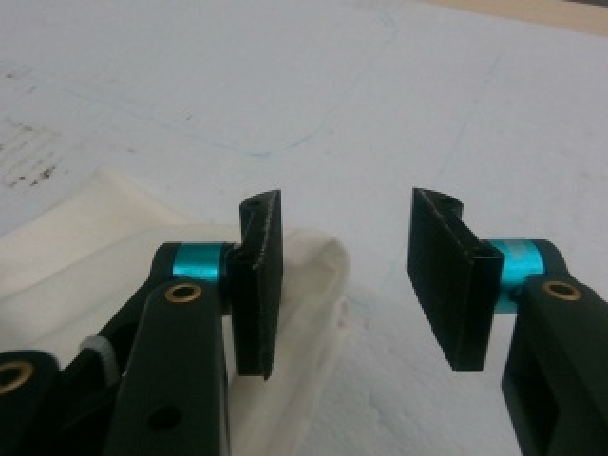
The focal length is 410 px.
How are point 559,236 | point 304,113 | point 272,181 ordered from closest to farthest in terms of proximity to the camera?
1. point 559,236
2. point 272,181
3. point 304,113

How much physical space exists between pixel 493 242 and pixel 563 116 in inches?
7.26

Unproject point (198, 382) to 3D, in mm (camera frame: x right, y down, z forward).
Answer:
(-14, 20, 53)

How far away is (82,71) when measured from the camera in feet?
0.95

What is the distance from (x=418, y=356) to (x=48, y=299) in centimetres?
15.2

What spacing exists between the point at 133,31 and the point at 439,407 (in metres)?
0.34

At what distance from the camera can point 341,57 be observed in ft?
0.90

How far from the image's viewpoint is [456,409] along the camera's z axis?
138 millimetres

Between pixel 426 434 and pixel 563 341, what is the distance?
0.09 m

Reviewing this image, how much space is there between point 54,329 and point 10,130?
0.512 ft

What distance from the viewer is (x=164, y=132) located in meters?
0.24

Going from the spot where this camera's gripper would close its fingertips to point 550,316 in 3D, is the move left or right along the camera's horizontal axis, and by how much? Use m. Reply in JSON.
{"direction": "right", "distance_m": 0.030}

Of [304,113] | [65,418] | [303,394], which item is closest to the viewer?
[65,418]

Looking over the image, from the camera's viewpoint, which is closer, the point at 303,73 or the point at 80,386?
the point at 80,386

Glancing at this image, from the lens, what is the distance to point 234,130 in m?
0.24

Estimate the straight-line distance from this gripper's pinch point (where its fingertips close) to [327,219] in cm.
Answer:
8.0

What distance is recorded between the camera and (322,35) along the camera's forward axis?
11.65 inches

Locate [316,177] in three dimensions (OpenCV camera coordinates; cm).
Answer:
(0.6, -2.5, 20.8)

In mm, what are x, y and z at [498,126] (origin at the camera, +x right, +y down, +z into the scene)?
(105, -55, 222)

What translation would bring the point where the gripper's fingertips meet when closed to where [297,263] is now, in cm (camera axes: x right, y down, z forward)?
(-1.2, 0.8, 6.1)

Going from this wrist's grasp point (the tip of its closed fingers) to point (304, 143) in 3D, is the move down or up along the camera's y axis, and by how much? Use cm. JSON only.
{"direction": "up", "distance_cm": 5.2}

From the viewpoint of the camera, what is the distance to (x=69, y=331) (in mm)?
164

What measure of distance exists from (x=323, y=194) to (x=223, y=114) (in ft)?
0.29

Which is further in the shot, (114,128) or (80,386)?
(114,128)

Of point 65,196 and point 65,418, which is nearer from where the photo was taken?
point 65,418

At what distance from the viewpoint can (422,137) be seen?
221 mm

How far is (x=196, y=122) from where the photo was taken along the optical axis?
0.24 m
